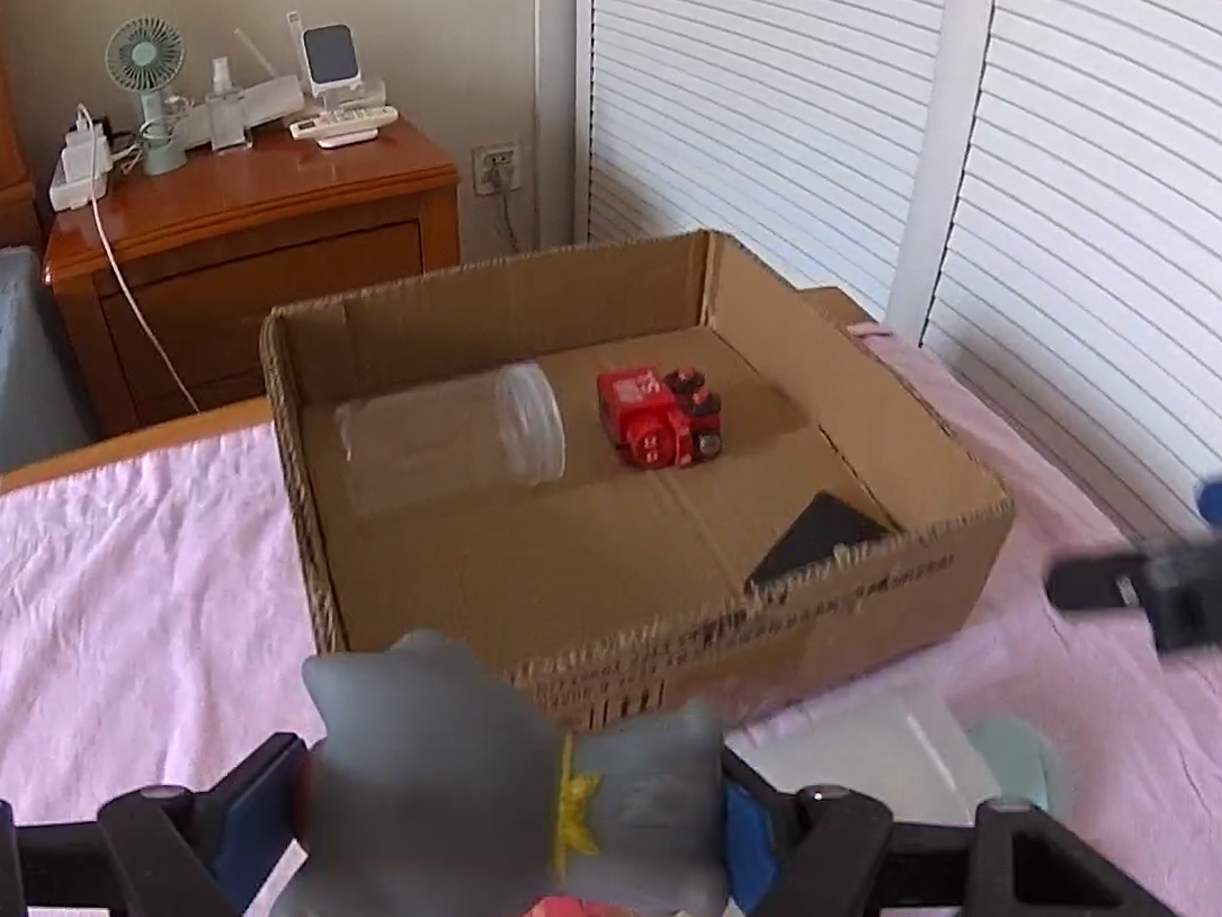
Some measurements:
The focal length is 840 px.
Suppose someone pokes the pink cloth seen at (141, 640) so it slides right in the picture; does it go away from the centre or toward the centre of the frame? toward the centre
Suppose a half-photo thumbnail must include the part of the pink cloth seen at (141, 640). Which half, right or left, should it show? left
